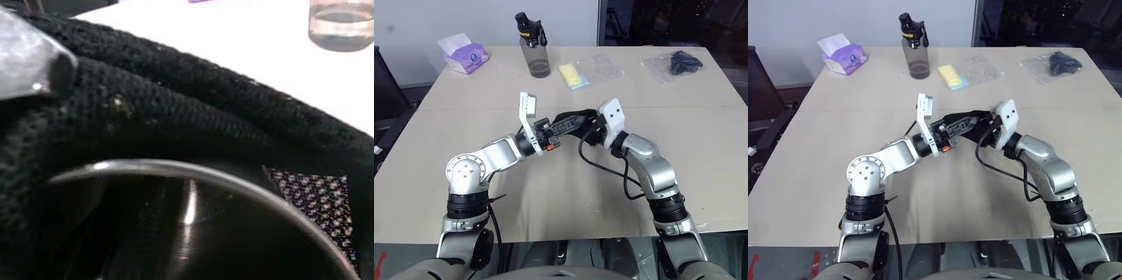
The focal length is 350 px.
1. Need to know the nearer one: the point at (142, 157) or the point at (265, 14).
The point at (142, 157)
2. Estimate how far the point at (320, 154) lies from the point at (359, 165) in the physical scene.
0.7cm
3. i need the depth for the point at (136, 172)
5.6cm
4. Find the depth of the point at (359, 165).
5.8cm
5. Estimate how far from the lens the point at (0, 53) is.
5.3cm
